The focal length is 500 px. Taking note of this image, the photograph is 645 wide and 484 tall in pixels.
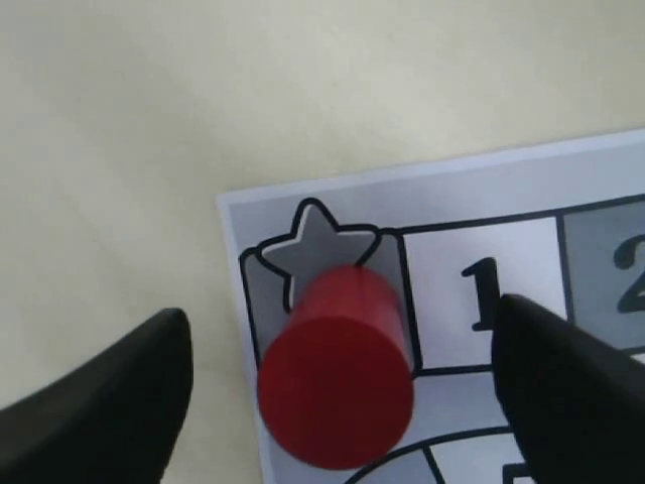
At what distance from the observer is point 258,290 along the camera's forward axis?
164mm

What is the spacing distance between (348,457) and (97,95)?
132mm

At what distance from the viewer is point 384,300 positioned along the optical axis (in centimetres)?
13.6

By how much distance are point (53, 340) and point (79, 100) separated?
0.08 meters

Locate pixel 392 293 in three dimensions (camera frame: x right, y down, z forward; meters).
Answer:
(0.022, 0.022, 0.154)

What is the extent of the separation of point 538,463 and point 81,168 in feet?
0.50

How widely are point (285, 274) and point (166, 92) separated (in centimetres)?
7.0

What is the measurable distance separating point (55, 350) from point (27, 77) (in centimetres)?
9.2

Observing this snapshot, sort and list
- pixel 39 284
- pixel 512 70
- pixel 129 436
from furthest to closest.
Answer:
pixel 39 284
pixel 512 70
pixel 129 436

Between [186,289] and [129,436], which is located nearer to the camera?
[129,436]

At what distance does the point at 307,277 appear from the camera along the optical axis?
16.2 cm

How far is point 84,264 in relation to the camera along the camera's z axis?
16.8 centimetres

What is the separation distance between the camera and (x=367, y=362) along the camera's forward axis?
107mm

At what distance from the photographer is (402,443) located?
0.539 feet

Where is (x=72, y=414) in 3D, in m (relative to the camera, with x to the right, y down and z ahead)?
(-0.036, 0.027, 0.071)

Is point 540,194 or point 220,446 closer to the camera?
point 540,194

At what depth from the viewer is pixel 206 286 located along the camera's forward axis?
165 millimetres

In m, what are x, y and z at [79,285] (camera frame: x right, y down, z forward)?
(-0.082, 0.022, 0.170)

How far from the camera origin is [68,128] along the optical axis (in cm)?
16.4

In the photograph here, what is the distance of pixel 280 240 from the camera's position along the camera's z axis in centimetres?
16.1

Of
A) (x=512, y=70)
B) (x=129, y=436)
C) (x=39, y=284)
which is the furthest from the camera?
(x=39, y=284)

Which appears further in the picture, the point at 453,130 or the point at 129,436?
the point at 453,130

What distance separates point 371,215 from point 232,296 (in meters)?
0.05
